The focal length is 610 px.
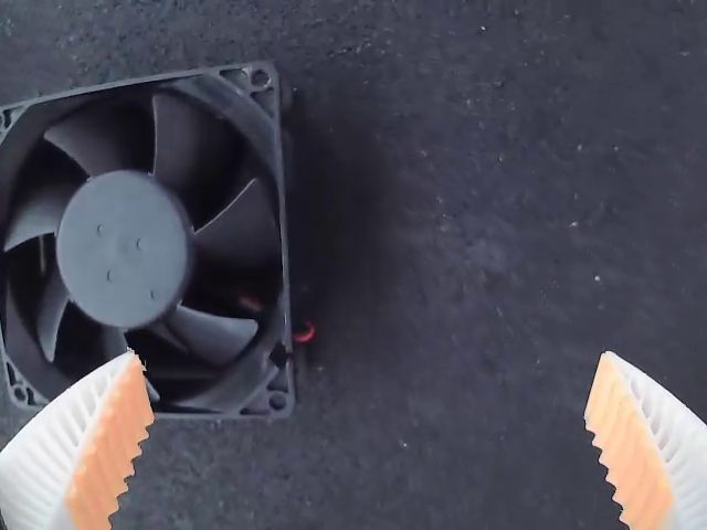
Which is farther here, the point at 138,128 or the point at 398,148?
the point at 398,148

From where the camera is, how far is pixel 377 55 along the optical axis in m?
0.172

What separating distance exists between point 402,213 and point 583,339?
71mm

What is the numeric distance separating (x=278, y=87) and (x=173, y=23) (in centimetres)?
5.9

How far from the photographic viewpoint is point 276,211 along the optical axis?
0.153m

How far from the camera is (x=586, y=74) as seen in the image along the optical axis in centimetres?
17.1

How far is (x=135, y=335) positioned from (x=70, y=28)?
0.362ft

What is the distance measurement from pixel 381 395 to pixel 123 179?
101 millimetres

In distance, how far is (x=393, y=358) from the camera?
18.5cm

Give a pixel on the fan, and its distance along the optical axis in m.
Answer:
(144, 243), 0.150 m

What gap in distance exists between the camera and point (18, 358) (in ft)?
0.508

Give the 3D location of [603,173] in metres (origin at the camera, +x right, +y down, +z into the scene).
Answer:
(0.076, -0.033, 0.176)

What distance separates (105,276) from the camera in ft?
0.494

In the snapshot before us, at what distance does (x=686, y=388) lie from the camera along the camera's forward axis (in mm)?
186

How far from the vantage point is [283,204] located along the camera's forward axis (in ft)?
0.488

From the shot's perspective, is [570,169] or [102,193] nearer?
[102,193]

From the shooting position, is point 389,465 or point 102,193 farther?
point 389,465

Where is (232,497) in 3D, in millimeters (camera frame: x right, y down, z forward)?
(-45, 76, 194)
